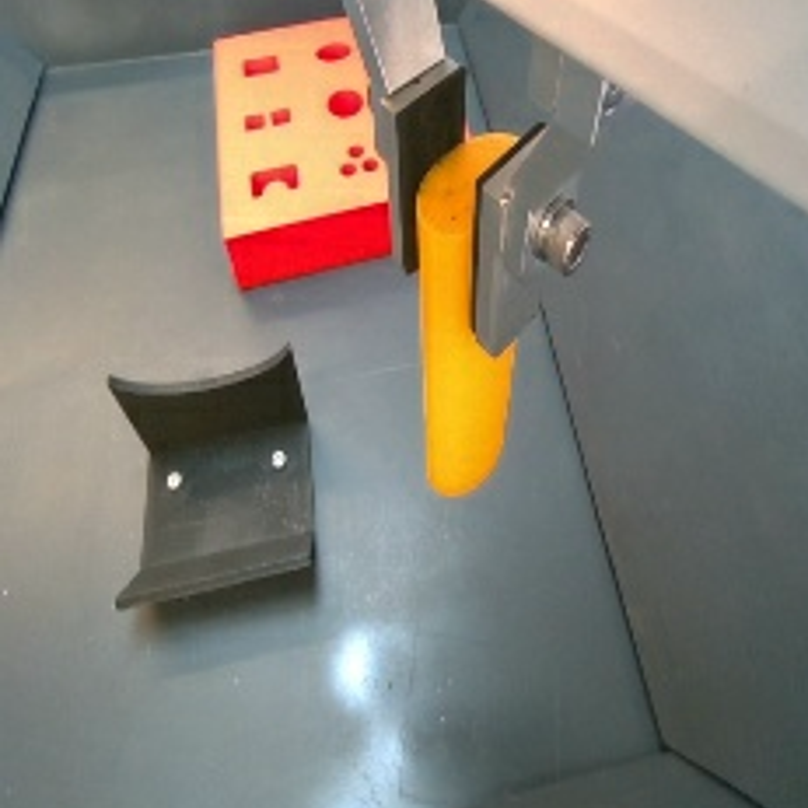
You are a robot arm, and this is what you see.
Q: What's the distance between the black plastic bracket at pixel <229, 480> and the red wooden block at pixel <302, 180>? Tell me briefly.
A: They're about 20.7 cm apart.
